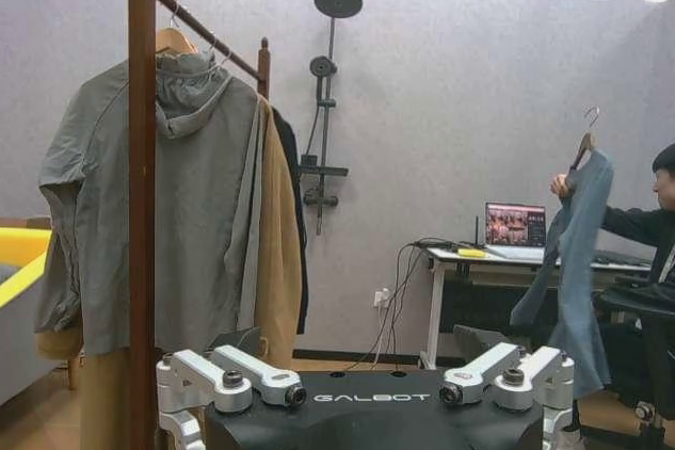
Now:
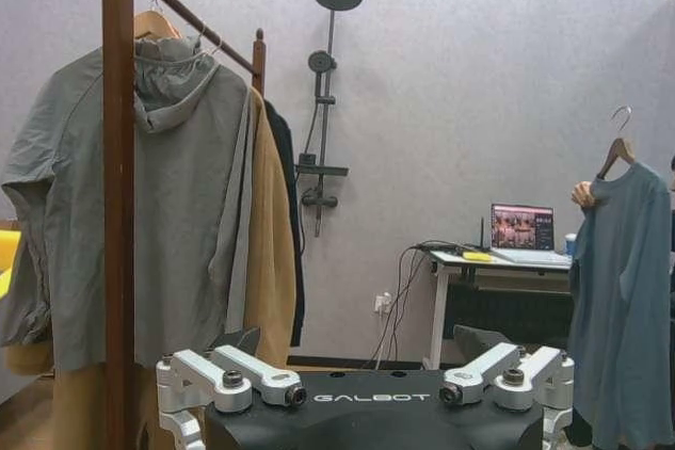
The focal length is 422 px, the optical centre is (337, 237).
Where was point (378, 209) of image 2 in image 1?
[377, 208]
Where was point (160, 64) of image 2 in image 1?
[179, 76]
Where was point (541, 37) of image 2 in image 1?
[533, 42]
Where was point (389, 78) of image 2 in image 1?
[388, 82]
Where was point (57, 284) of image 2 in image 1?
[86, 275]
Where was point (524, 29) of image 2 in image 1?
[517, 34]
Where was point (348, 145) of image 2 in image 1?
[348, 146]
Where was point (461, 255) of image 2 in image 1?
[456, 252]
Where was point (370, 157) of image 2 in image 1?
[369, 158]
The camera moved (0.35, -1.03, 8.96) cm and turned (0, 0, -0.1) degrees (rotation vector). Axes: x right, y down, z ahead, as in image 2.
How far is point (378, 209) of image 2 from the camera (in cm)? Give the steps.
In image 1: (377, 208)
Lens distortion: small
With the camera's turn undone = (377, 208) rotated by (0, 0, 0.1) degrees = (377, 208)
Shift in x = 377 − 378 = -1 px, too small to triangulate
Estimated depth ≈ 232.0 cm
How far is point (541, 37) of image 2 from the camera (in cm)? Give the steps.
In image 1: (533, 42)
Lens distortion: small
With the camera's turn undone = (533, 42) rotated by (0, 0, 0.1) degrees = (533, 42)
Shift in x = 533 − 541 = -8 px, too small to triangulate
Estimated depth ≈ 223.9 cm
